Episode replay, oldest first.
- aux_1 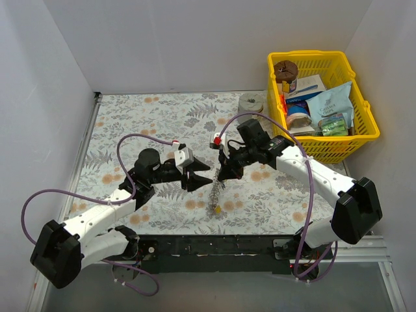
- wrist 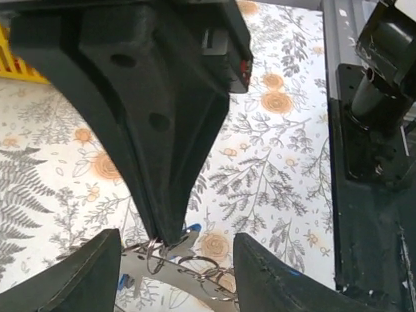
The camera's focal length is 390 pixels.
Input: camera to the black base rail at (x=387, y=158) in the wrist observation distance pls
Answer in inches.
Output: 18 in
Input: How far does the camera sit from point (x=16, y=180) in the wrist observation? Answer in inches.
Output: 15 in
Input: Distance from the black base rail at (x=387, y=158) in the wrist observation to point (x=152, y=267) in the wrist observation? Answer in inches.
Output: 14 in
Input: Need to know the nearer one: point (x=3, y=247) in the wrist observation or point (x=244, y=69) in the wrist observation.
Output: point (x=244, y=69) in the wrist observation
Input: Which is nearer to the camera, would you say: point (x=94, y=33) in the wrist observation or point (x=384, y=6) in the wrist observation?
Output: point (x=94, y=33) in the wrist observation
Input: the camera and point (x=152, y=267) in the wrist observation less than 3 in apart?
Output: no
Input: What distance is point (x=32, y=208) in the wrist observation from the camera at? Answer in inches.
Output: 15 in
